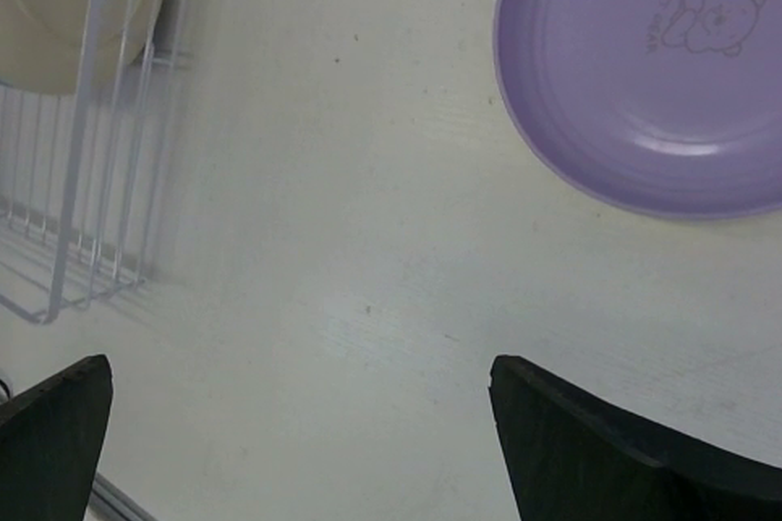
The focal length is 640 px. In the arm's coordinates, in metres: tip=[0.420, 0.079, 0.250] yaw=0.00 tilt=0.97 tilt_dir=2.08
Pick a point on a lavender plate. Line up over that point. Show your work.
Lavender plate: at (656, 20)
Where the gripper would land: (565, 294)
Error right in the image: about 0.047 m
Error up in the image: about 0.142 m
Image right, in the arm's axes = (cos(yaw), sin(yaw)) = (cos(0.00), sin(0.00)) = (1.000, 0.000)
Image up, in the arm's axes = (-sin(yaw), cos(yaw)) = (0.000, 1.000)
Move = error right * image right + error up * image up = 0.047 * (1.000, 0.000) + 0.142 * (0.000, 1.000) = (0.047, 0.142) m
New position = tip + move = (0.420, 0.079) + (0.047, 0.142) = (0.467, 0.221) m
Distance to move = sqrt(0.047^2 + 0.142^2) = 0.150 m
Lined up before the move (within 0.02 m)? 0.150 >= 0.02, so no
